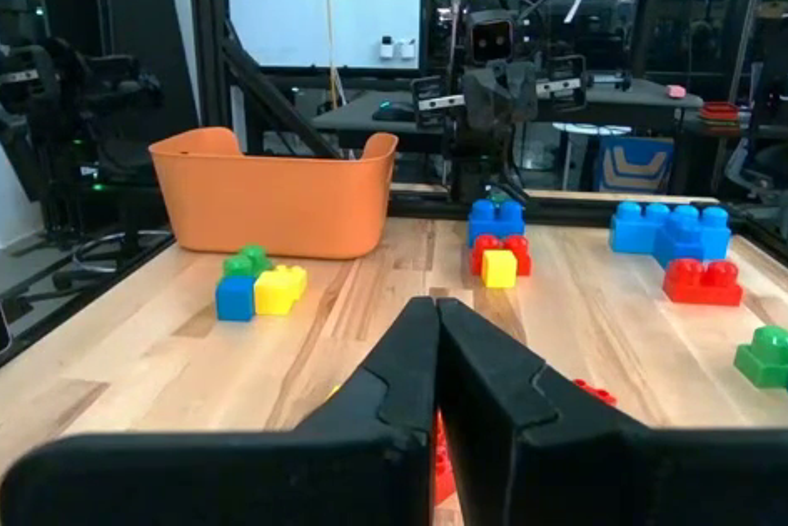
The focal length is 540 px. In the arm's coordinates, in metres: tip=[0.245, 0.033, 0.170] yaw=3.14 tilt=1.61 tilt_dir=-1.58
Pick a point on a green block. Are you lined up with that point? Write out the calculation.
Green block: pixel (767, 356)
Where the gripper would land, going straight down: below the picture
Gap right in the picture ≈ 0.279 m
Gap up in the picture ≈ 0.253 m
Picture right, in the arm's axes = (cos(yaw), sin(yaw)) = (cos(3.14), sin(3.14)) = (-1.000, 0.002)
Picture up, in the arm's axes = (-sin(yaw), cos(yaw)) = (-0.002, -1.000)
Move = gap right × picture right + gap up × picture up = 0.279 × (-1.000, 0.002) + 0.253 × (-0.002, -1.000) = (-0.280, -0.252) m
New position = tip + move = (0.245, 0.033) + (-0.280, -0.252) = (-0.035, -0.219) m
Distance to move = √((-0.280)² + (-0.252)²) = 0.377 m
Lined up (within 0.02 m)? 0.377 ≥ 0.02, so no
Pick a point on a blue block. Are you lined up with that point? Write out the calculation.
Blue block: pixel (236, 308)
Where the gripper would land, going straight down: below the picture
Gap right in the picture ≈ -0.141 m
Gap up in the picture ≈ 0.336 m
Picture right, in the arm's axes = (cos(yaw), sin(yaw)) = (cos(3.14), sin(3.14)) = (-1.000, 0.002)
Picture up, in the arm's axes = (-sin(yaw), cos(yaw)) = (-0.002, -1.000)
Move = gap right × picture right + gap up × picture up = -0.141 × (-1.000, 0.002) + 0.336 × (-0.002, -1.000) = (0.140, -0.336) m
New position = tip + move = (0.245, 0.033) + (0.140, -0.336) = (0.385, -0.303) m
Distance to move = √(0.140² + (-0.336)²) = 0.364 m
Lined up (within 0.02 m)? 0.364 ≥ 0.02, so no
